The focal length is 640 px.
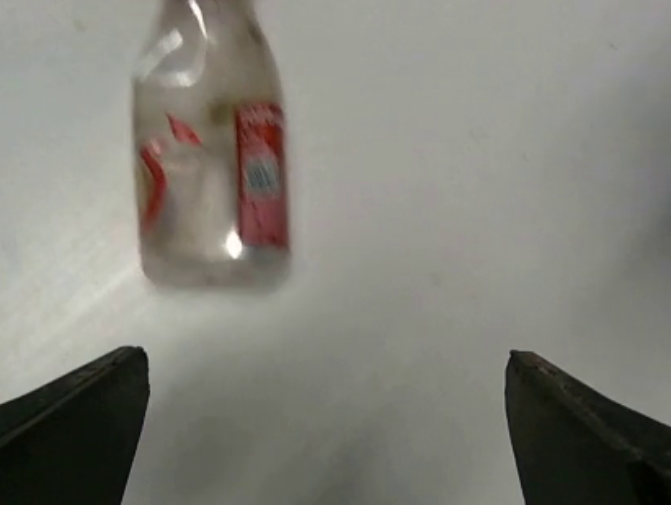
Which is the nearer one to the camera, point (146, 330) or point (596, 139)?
point (146, 330)

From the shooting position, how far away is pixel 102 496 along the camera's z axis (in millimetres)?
122

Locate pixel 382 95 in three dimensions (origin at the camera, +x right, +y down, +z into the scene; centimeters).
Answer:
(2.2, -7.3, 30.4)

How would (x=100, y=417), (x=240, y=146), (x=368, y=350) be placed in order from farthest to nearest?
(x=368, y=350)
(x=240, y=146)
(x=100, y=417)

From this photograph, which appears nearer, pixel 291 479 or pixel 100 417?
pixel 100 417

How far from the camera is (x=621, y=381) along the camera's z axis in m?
0.32

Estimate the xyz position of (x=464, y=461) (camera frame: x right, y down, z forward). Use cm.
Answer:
(6.0, 9.8, 29.3)

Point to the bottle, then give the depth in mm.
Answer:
(209, 139), 241 mm

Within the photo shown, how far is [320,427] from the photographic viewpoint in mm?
279

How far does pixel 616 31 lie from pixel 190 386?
27.9cm

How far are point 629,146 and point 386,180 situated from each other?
13.5 centimetres

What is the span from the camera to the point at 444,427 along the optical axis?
0.959 feet

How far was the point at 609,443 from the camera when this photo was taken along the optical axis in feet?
0.28

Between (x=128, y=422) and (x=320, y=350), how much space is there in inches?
5.96

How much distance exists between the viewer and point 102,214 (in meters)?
0.27

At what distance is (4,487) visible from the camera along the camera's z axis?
3.49 inches

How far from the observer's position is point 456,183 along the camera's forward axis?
308 mm

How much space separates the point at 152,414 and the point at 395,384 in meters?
0.11
